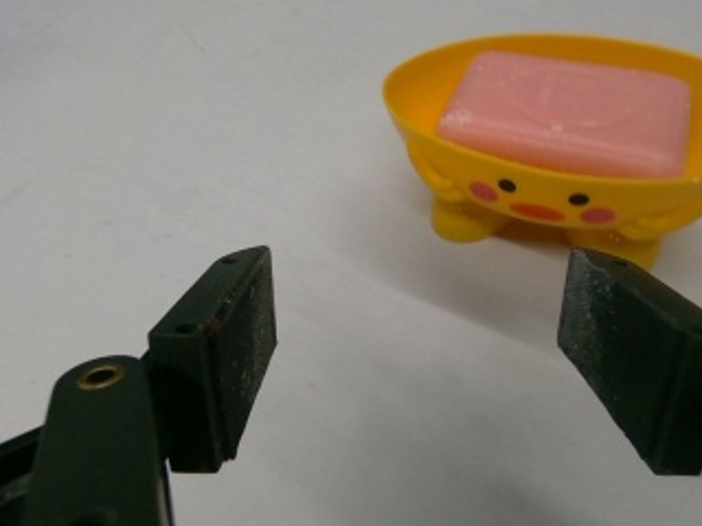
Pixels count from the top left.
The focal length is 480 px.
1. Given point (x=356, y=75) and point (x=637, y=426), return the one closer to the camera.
point (x=637, y=426)
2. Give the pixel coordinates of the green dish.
not found
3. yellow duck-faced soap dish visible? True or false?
true
